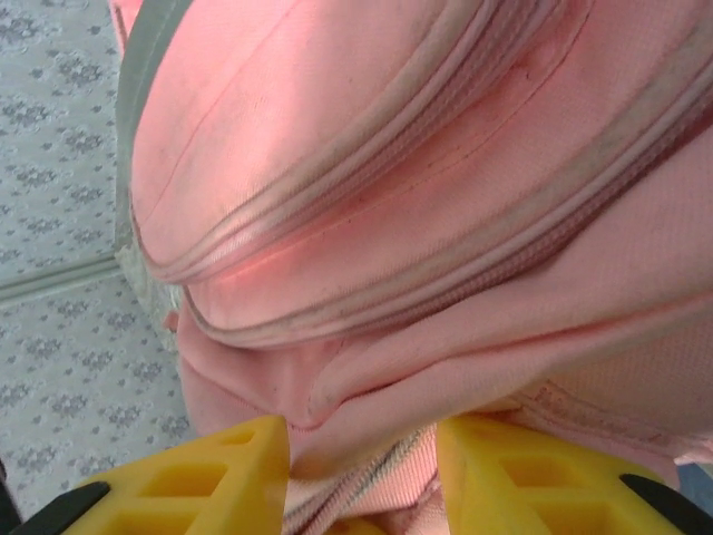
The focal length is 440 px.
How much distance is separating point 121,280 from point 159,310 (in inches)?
8.56

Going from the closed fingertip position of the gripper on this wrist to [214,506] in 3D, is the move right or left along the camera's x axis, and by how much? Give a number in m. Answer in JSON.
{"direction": "left", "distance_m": 0.020}

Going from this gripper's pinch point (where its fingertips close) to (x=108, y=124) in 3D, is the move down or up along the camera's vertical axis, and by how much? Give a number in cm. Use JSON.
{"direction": "up", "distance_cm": 24.6}

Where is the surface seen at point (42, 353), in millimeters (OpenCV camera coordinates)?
(-550, 150, 751)

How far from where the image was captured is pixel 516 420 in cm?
7.8

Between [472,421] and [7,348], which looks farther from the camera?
[7,348]

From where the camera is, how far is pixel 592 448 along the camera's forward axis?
7.6 cm

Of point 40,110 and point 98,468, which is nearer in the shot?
point 40,110

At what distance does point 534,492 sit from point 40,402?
0.872 meters

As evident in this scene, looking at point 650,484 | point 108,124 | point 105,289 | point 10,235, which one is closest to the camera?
point 650,484

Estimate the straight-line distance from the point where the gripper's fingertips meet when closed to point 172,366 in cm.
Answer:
83.2

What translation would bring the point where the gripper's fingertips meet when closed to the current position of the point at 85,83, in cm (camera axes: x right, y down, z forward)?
(-35.8, -27.8, 47.0)

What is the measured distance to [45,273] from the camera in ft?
2.632

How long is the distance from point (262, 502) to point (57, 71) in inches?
25.43

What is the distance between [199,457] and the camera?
0.072 metres

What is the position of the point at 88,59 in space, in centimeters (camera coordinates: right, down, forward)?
(-33.8, -26.2, 54.1)

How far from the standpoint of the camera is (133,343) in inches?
32.39

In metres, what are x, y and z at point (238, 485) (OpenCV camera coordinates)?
(-0.017, 0.032, 0.063)

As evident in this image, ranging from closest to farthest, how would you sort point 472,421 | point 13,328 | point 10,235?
point 472,421
point 10,235
point 13,328

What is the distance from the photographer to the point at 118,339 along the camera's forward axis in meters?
0.817

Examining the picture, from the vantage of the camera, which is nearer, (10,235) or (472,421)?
(472,421)

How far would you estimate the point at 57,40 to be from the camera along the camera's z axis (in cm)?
50.4

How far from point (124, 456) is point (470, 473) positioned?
0.816 m

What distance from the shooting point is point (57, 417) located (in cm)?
70.8

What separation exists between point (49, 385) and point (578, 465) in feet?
2.894

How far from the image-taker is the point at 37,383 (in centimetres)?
72.3
